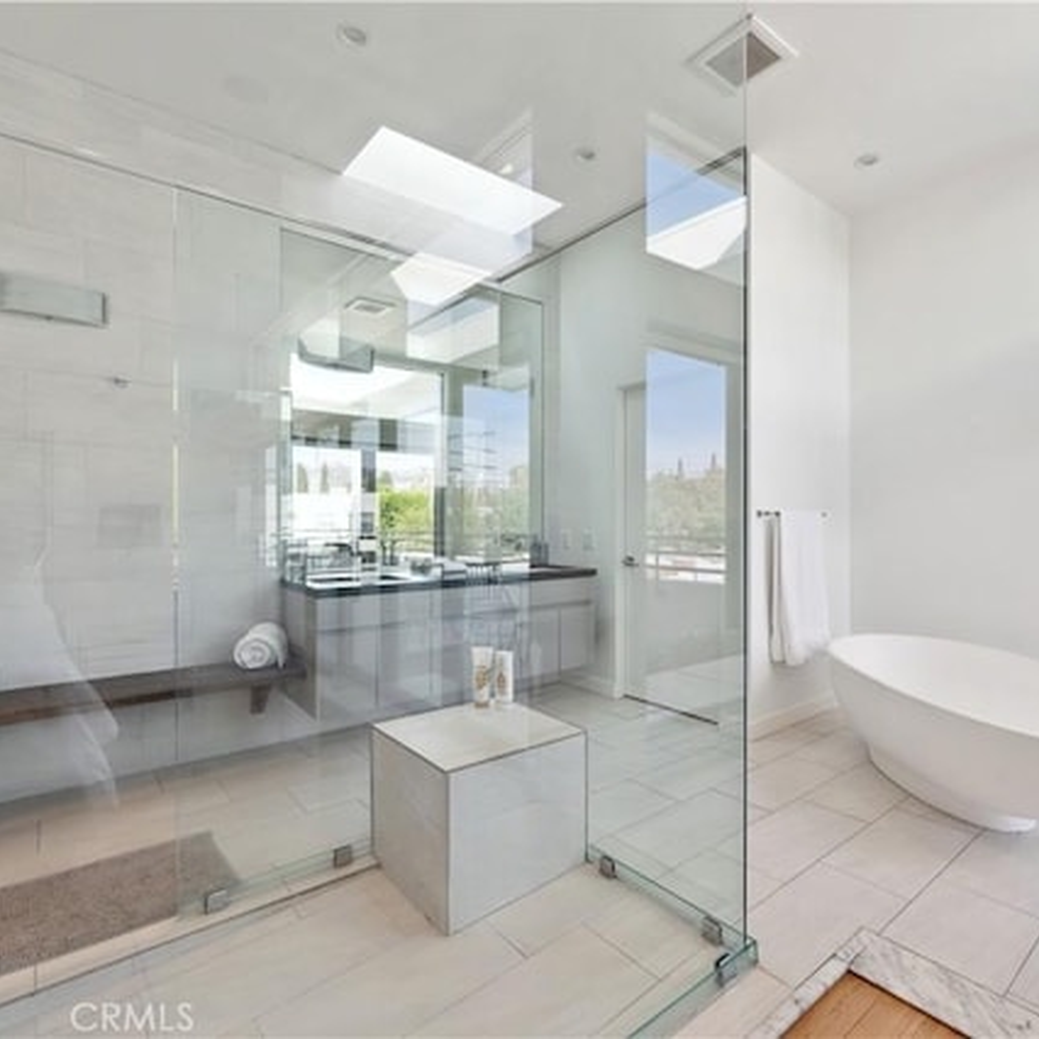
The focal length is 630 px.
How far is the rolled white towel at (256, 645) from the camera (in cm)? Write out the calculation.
Edges: (231, 651), (287, 651)
Physical size ≈ 25.3 cm
Size in pixels = 287 − 231 = 56 px
Depth = focal length × physical size / size in pixels = 630 × 25.3 / 56 = 284.6 cm
